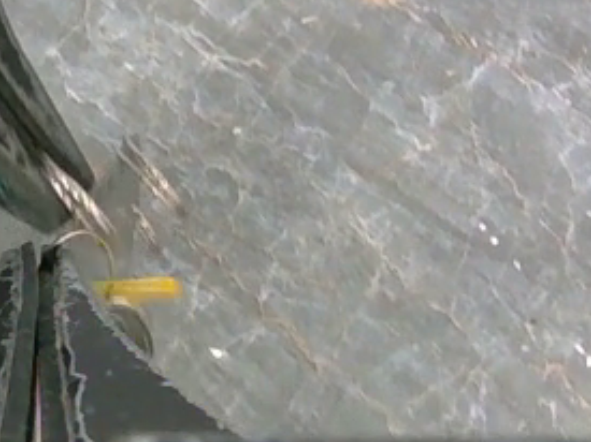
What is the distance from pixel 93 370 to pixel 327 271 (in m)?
0.333

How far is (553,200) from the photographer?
453mm

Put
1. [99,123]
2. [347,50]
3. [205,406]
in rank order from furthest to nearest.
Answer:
1. [347,50]
2. [99,123]
3. [205,406]

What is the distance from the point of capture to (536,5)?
19.37 inches

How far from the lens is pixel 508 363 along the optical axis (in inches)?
16.58

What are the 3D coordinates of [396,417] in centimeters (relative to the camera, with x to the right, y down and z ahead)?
(3.7, 7.9, 40.6)

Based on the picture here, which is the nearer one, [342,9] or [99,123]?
[99,123]

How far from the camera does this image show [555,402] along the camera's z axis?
16.47 inches

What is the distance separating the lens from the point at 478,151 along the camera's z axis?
0.457 metres

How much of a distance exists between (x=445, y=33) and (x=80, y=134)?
0.604 feet

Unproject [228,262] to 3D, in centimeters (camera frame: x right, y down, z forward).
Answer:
(-3.1, 1.8, 41.8)

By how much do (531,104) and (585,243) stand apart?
2.74 inches

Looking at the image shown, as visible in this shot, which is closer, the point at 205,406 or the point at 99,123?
the point at 205,406

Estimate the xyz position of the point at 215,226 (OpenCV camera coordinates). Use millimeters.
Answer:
(-37, 2, 424)

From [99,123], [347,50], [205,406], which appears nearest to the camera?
[205,406]

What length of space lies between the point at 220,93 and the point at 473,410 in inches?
6.96

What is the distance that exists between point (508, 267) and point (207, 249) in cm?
12.8

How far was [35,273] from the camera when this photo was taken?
126mm

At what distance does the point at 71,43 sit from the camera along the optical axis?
44.8 cm

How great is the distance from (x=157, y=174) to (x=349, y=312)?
0.103 metres

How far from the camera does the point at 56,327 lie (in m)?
0.105

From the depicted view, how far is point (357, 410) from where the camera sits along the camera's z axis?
40.4 cm
